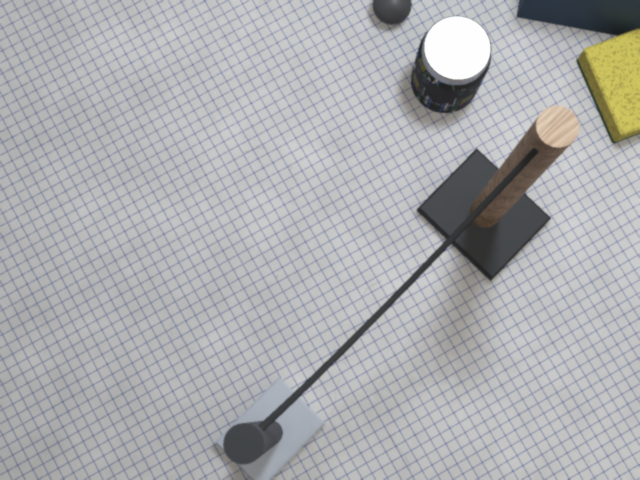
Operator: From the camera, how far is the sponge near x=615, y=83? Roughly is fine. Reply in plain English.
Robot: The distance from the camera to the sponge near x=615, y=83 is 1041 mm.
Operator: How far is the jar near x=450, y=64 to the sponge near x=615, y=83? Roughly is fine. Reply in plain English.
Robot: The 3D distance between the jar near x=450, y=64 and the sponge near x=615, y=83 comes to 184 mm.
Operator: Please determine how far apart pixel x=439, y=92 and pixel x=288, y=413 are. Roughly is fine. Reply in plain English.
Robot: Measured point to point, pixel x=439, y=92 and pixel x=288, y=413 are 337 mm apart.
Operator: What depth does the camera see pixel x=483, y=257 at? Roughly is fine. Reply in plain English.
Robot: Along the camera's viewing axis, pixel x=483, y=257 is 1031 mm out.
